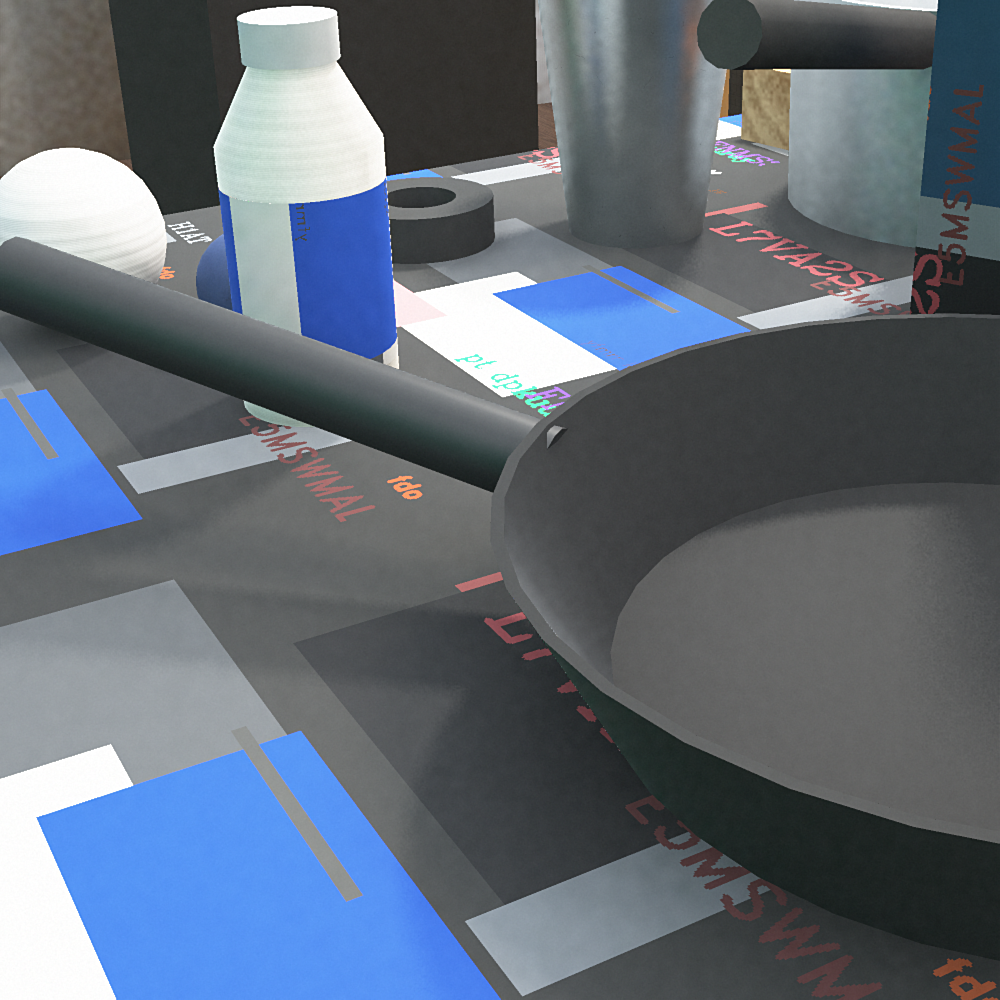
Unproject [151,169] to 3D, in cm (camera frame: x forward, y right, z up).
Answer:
(233.2, -52.1, 49.4)

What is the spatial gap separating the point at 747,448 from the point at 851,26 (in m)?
0.175

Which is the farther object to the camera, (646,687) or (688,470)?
(688,470)

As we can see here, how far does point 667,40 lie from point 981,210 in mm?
167

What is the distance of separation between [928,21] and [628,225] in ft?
0.463

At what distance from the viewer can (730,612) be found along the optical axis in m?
0.386

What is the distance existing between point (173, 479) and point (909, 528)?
0.709ft

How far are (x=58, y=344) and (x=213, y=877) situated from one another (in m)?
0.317

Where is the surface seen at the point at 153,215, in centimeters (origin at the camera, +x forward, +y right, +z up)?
(57.1, -12.7, 10.4)

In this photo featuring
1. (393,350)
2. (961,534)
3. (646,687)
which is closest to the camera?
(646,687)

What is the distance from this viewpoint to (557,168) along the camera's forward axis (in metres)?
0.771

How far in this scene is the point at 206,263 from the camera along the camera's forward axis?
55.8 cm

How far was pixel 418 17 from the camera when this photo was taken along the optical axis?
80.99 inches

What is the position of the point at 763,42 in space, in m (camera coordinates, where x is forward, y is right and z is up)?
(0.468, 0.079, 0.137)

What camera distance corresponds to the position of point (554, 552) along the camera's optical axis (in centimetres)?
36.7

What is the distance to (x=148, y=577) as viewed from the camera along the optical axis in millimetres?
419

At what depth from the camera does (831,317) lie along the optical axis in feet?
1.887

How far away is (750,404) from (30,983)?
24.6 centimetres

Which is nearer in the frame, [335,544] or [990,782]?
[990,782]

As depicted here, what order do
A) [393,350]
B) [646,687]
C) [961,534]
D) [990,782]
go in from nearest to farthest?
[990,782], [646,687], [961,534], [393,350]

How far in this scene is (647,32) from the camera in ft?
1.983

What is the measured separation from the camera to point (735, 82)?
2286mm
